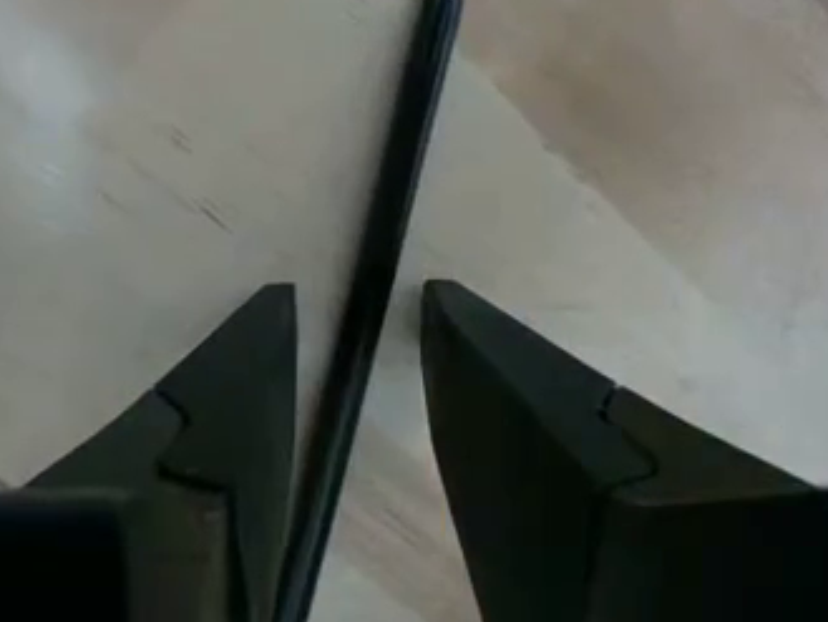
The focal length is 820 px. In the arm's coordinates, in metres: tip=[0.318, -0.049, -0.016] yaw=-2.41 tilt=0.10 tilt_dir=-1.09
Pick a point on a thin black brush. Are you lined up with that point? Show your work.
Thin black brush: pixel (406, 142)
Where the gripper would land: (376, 325)
Error right in the image: about 0.004 m
Error up in the image: about 0.025 m
Image right, in the arm's axes = (cos(yaw), sin(yaw)) = (cos(-2.41), sin(-2.41)) = (-0.744, -0.668)
Image up, in the arm's axes = (-sin(yaw), cos(yaw)) = (0.668, -0.744)
Move = error right * image right + error up * image up = 0.004 * (-0.744, -0.668) + 0.025 * (0.668, -0.744) = (0.014, -0.021) m
Target = tip + move = (0.318, -0.049) + (0.014, -0.021) = (0.332, -0.070) m
Length of the move = sqrt(0.014^2 + (-0.021)^2) = 0.025 m
Lined up (within 0.02 m)? 0.025 >= 0.02, so no
